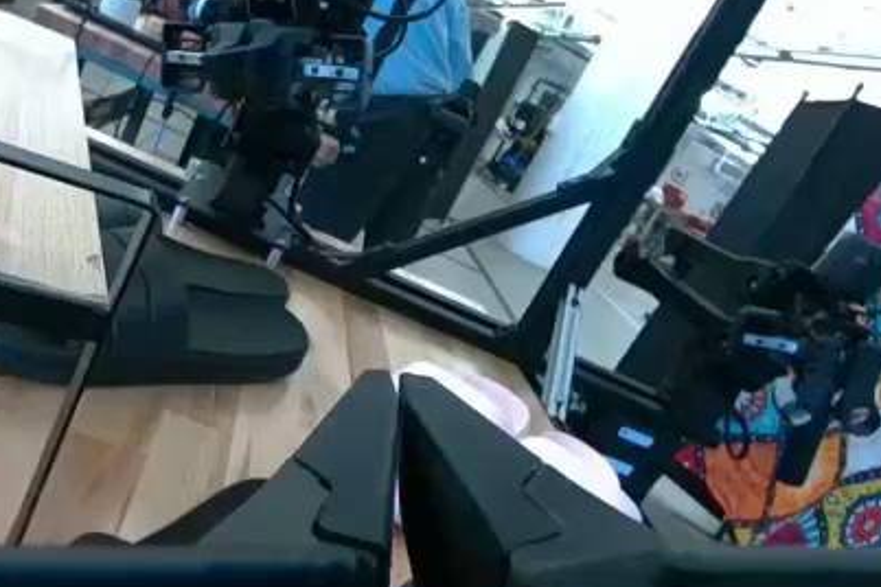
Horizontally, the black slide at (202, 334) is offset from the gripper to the left.
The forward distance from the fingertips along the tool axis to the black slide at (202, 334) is 0.346 m.
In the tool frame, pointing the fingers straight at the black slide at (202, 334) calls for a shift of 0.106 m to the left and 0.141 m down.
